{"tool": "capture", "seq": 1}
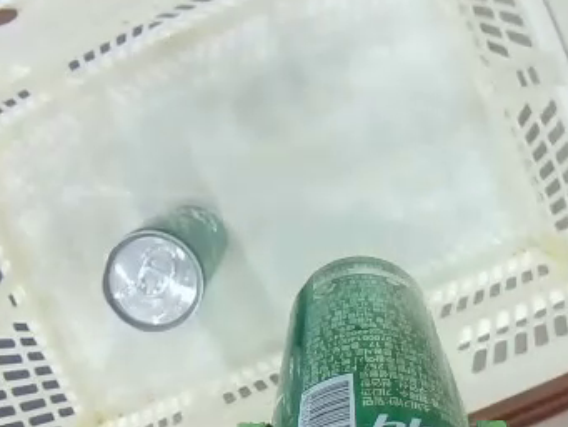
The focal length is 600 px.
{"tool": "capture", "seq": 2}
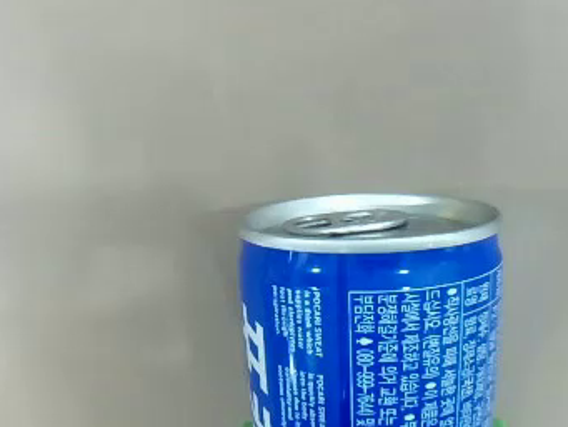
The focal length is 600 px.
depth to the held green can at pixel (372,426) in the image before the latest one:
4.3 inches.
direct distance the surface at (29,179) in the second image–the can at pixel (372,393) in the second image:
5.0 inches.
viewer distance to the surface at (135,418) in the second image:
7.2 inches.
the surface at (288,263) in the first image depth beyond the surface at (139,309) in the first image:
5.0 inches.
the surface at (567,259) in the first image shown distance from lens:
13.7 inches.
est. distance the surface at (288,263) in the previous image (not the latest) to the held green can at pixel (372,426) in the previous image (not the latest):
12.4 inches.
